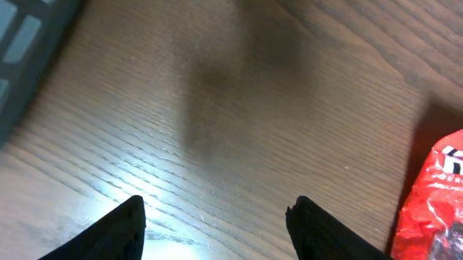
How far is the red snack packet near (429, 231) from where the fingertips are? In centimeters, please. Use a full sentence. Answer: Measured from the fingertips, the red snack packet near (429, 231) is 18.9 cm away.
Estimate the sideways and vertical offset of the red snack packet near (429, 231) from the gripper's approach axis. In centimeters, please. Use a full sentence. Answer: In the gripper frame, pointing the fingers straight at the red snack packet near (429, 231) calls for a shift of 15.9 cm right and 8.3 cm down.
